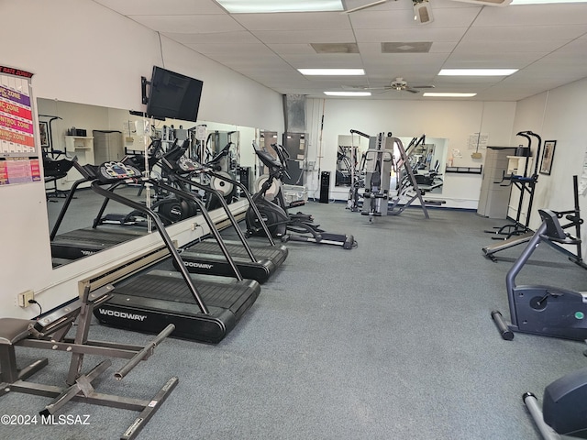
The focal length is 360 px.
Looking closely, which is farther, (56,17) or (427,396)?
(56,17)

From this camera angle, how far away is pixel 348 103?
9.93 meters

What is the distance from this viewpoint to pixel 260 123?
316 inches

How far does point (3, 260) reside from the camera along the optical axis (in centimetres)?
265

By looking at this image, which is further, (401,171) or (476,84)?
(401,171)

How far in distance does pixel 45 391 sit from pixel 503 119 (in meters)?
10.5

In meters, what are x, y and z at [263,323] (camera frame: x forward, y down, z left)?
(3.26, 0.93, 0.27)

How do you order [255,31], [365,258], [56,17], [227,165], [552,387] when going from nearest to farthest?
[552,387] < [56,17] < [255,31] < [365,258] < [227,165]

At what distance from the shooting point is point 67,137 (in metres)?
3.22

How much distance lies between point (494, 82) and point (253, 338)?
6.31 metres

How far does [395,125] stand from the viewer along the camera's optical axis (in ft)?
32.0

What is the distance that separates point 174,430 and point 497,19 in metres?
4.11

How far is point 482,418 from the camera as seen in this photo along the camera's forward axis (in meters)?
2.20

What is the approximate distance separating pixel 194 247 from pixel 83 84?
7.18ft

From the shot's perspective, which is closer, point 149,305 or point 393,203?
point 149,305

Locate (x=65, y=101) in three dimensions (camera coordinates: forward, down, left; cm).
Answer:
(312, -102, 196)

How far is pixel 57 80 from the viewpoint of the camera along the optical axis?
2996 millimetres

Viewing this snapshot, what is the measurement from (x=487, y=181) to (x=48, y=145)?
897cm

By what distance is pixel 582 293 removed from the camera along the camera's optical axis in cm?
303

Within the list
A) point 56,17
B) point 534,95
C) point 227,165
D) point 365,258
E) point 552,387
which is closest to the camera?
point 552,387

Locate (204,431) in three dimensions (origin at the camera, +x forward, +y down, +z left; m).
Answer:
(2.00, 1.17, 0.49)

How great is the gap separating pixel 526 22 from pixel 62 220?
466 cm

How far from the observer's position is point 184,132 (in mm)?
5039
